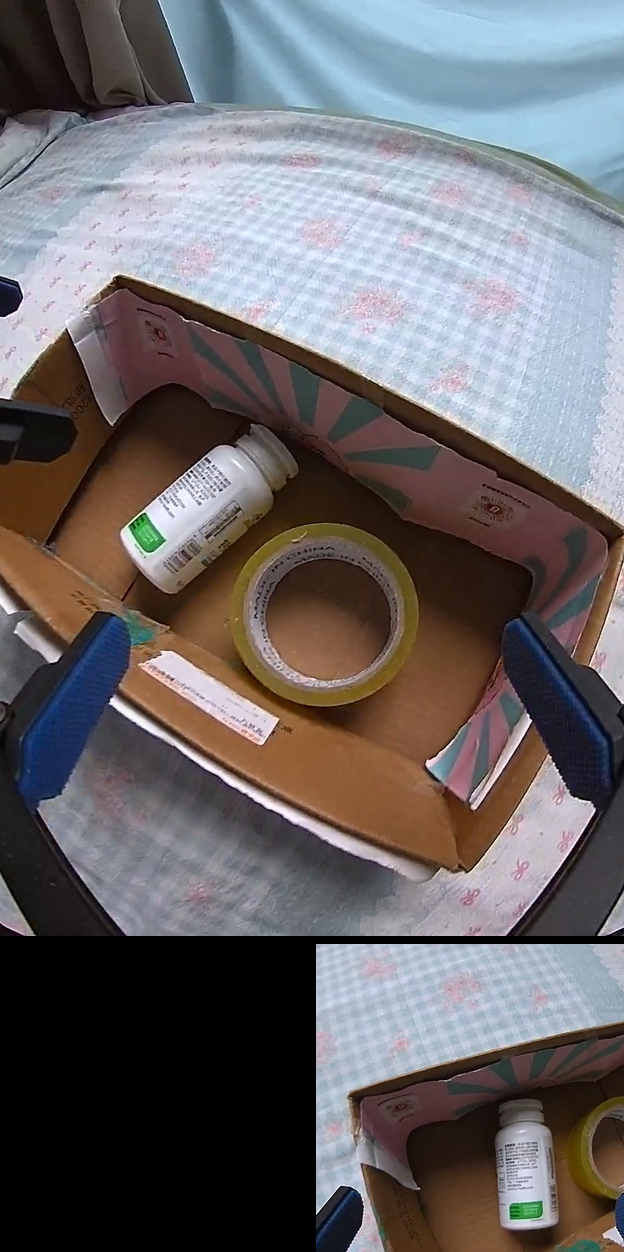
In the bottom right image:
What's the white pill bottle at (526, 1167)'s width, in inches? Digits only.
1.9
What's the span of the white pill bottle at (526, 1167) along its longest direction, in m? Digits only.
0.107
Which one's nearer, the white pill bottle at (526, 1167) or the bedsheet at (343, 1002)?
white pill bottle
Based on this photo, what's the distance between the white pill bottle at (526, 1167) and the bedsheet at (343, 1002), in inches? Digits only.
10.5
